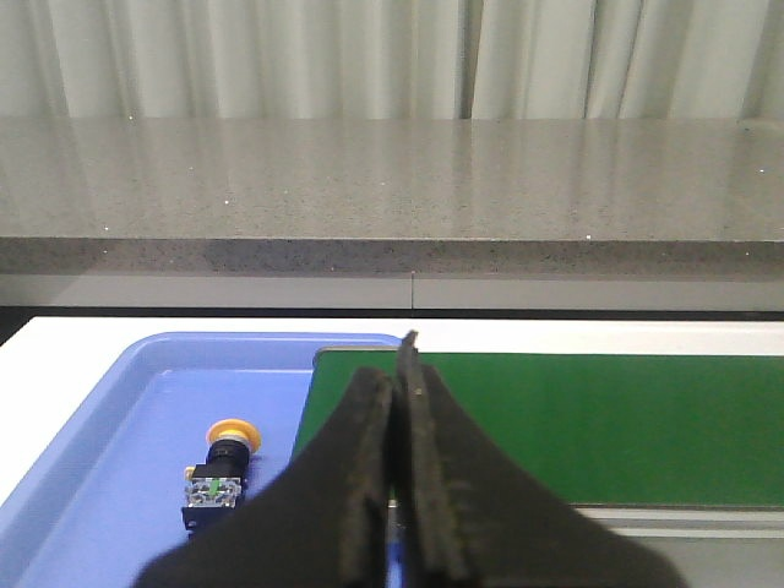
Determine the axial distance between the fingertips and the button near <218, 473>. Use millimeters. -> The button near <218, 473> is 231 mm ahead.
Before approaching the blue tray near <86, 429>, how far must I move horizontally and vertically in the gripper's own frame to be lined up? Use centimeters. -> To line the gripper up with the blue tray near <86, 429> in its own frame, it should move 22.5 cm left and 20.0 cm down.
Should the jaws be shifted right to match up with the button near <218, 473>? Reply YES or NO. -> NO
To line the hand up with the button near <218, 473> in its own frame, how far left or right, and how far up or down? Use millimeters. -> The alignment correction needed for the button near <218, 473> in the gripper frame is 111 mm left and 193 mm down.
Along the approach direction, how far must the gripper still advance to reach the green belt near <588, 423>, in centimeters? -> The green belt near <588, 423> is 22.9 cm ahead.
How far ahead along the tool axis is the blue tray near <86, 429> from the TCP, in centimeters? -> Looks like 29.1 cm.
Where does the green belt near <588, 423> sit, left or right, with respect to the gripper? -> Right!
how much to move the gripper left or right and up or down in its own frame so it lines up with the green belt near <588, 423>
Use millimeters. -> It's 128 mm right and 155 mm down in the gripper's frame.
